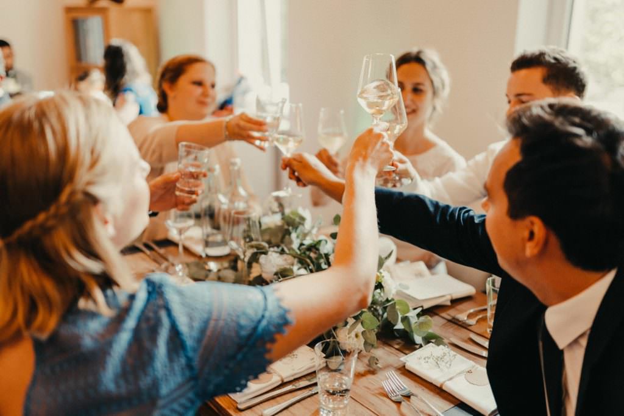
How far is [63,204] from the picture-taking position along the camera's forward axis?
28.4 inches

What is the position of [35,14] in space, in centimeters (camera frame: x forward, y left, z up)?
(550, 281, 197)

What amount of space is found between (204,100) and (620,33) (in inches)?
81.4

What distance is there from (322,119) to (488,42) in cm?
91

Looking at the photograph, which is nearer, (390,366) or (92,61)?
(390,366)

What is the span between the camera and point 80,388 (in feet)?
2.31

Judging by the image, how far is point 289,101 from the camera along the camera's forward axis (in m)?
3.88

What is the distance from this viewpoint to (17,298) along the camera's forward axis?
738 mm

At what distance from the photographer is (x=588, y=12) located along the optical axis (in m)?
2.48

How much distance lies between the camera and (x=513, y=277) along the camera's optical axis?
1.07 meters

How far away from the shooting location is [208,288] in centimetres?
81

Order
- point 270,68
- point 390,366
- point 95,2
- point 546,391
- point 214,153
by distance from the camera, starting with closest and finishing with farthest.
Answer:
1. point 546,391
2. point 390,366
3. point 214,153
4. point 270,68
5. point 95,2

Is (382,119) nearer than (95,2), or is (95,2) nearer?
(382,119)

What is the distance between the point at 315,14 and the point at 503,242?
2792mm

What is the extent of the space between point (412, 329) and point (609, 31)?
184 centimetres

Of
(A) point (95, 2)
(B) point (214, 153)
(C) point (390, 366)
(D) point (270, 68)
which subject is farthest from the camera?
(A) point (95, 2)

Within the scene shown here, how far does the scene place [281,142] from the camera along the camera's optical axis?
1.71 metres

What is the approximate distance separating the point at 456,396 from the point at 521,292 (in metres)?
0.27

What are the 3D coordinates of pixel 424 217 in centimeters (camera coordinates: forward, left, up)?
(138, -29, -2)

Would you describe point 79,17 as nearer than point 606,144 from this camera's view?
No

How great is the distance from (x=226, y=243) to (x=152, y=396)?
54.0 inches

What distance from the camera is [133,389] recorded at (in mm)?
730

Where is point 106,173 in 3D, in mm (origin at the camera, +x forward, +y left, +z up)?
(760, 288, 49)
